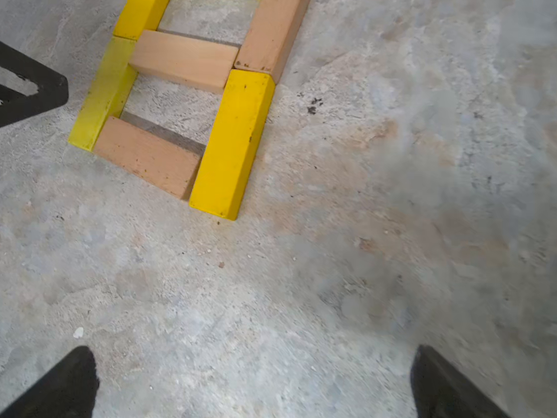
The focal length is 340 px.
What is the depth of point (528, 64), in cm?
17.8
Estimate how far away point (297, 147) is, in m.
0.214
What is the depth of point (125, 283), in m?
0.234
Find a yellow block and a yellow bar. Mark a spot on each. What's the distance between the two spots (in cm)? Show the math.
Yellow block: pixel (228, 156), depth: about 21.6 cm
Yellow bar: pixel (111, 85), depth: about 26.9 cm
Offset in the image plane: about 11.1 cm
Depth offset = 26.9 - 21.6 = 5.3 cm
Distance = sqrt(offset in the image plane^2 + depth offset^2) = sqrt(11.1^2 + 5.3^2) = 12.3 cm
